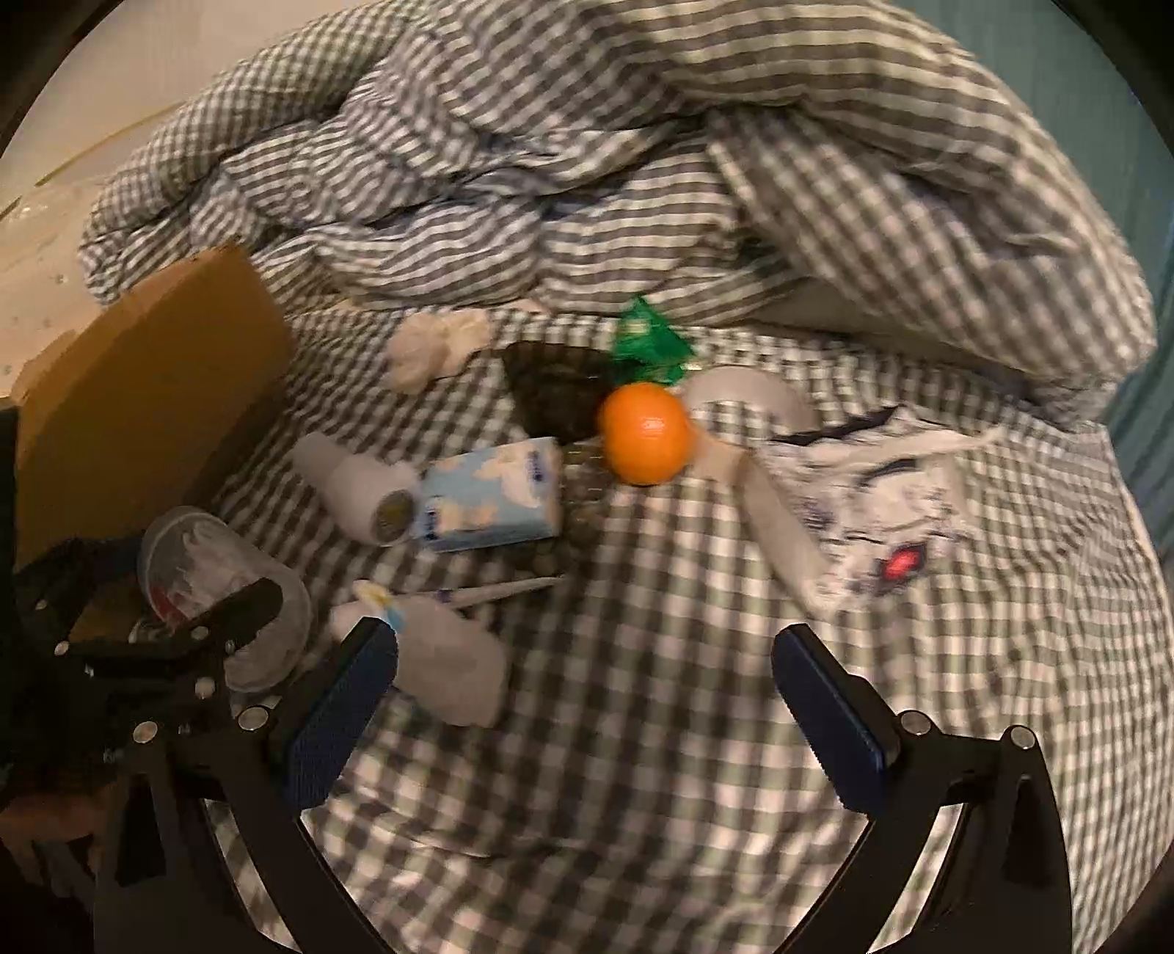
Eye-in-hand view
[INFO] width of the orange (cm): 4.8
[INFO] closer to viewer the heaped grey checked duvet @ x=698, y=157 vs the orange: orange
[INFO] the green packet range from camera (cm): 28.7
